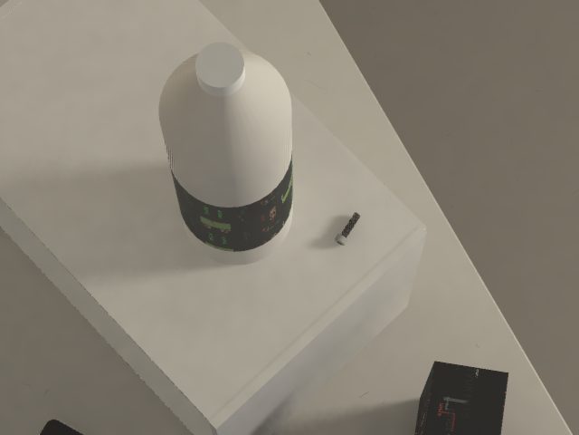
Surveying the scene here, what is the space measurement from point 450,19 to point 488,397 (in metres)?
1.26

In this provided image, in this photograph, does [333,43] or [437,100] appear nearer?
[333,43]

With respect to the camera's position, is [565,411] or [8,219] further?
[565,411]

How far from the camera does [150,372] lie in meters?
1.51

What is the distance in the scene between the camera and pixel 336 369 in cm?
149.9

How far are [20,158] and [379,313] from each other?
0.34 meters

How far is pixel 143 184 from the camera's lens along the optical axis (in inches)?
51.73

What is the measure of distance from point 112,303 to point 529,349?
1194 mm

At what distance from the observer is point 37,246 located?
5.079ft

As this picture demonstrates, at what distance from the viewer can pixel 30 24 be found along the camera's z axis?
4.442ft

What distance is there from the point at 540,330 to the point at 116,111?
118.7cm

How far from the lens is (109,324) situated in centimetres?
152.6

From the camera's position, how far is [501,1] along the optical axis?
2526 mm

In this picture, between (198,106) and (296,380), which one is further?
(296,380)

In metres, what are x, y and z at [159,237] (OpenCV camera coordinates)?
(-0.103, 0.016, 1.301)

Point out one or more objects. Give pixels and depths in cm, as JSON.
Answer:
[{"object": "bolt", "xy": [346, 229], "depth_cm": 129.5}]

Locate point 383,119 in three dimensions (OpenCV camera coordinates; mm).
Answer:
(91, -95, 1592)

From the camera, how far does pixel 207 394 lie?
1.26 m
